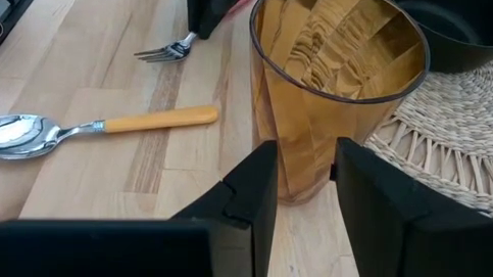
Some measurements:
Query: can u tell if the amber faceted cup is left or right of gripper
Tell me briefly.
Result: Confirmed: right.
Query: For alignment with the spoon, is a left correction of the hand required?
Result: Yep.
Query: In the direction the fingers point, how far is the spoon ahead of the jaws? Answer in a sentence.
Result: It's 0.125 metres.
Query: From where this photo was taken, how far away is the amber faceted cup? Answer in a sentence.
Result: It's 0.216 metres away.
